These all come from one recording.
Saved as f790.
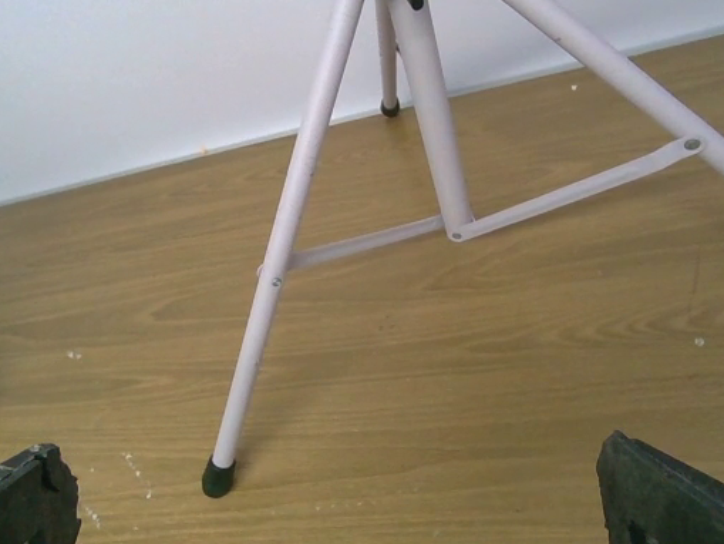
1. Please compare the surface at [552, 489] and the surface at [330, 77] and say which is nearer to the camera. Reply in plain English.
The surface at [330, 77] sits closer.
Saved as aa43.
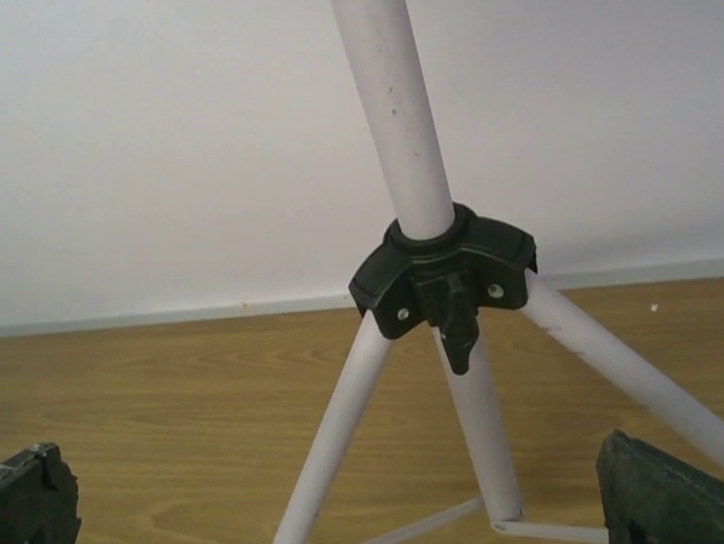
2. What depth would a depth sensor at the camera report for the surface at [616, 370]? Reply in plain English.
It's 0.193 meters away.
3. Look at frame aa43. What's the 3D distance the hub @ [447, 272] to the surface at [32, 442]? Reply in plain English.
approx 0.539 meters
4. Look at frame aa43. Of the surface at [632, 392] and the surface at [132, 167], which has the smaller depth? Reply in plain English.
The surface at [632, 392] sits closer.
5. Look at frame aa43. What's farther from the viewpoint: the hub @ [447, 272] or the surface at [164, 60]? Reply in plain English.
The surface at [164, 60], it's more distant.
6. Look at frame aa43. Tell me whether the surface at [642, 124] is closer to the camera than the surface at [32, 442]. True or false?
True
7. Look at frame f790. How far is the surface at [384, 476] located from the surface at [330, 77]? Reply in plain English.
~0.226 meters
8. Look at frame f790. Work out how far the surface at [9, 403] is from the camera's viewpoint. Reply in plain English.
Maybe 0.465 meters.
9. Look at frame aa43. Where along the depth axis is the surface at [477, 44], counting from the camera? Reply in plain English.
It's roughly 0.401 meters from the lens.
